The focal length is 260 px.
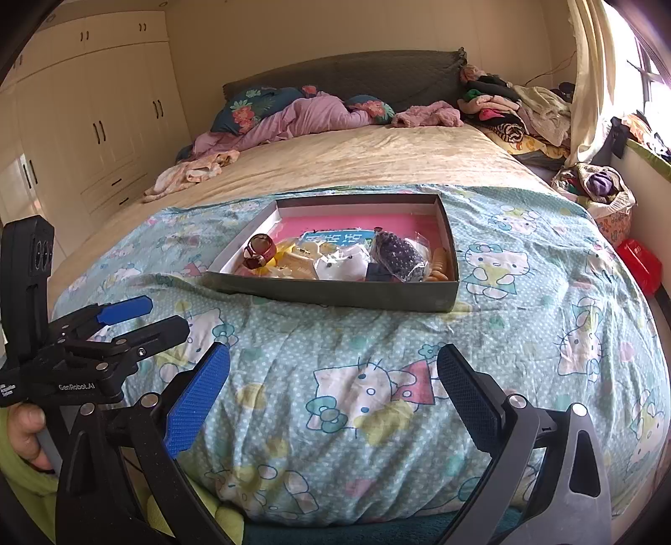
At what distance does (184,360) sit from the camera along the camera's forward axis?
25.2 centimetres

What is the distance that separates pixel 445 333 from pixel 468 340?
0.025 m

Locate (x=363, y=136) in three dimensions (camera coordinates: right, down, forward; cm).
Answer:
(14.7, -66.3, 110.4)

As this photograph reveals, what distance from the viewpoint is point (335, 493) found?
0.484 feet

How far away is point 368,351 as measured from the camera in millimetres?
239

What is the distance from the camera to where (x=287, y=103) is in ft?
4.535

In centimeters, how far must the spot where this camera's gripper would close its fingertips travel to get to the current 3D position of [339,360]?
11.6

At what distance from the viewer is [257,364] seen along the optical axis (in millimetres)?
238

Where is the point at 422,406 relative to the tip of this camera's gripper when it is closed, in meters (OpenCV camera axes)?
(0.069, 0.068, 0.048)

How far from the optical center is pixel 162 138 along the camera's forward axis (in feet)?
6.493

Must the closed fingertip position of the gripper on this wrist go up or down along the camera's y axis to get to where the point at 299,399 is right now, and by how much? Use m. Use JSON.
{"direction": "down", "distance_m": 0.073}

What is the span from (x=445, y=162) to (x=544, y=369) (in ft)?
2.215

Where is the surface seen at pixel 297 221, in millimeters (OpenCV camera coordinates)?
(-64, -96, 458)

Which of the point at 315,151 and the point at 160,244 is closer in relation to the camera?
the point at 160,244

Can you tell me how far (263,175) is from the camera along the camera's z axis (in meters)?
0.801

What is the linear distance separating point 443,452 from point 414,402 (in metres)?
0.050

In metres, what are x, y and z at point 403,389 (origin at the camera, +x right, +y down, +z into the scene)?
(0.059, 0.096, 0.196)

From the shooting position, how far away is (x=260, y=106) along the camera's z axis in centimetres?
129.1

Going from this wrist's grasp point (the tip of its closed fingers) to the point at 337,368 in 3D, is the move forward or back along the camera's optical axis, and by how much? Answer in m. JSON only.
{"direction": "forward", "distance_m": 0.100}

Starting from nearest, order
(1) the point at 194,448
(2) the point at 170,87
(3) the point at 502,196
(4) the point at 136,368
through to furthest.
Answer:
1. (4) the point at 136,368
2. (1) the point at 194,448
3. (3) the point at 502,196
4. (2) the point at 170,87

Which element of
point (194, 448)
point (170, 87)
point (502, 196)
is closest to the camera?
point (194, 448)

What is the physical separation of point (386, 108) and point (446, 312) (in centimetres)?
154.8

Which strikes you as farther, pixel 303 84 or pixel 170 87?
pixel 170 87

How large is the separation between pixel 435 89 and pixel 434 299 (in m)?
2.035

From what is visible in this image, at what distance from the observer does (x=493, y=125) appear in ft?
3.824

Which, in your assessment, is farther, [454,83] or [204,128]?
[204,128]

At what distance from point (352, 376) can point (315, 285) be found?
99mm
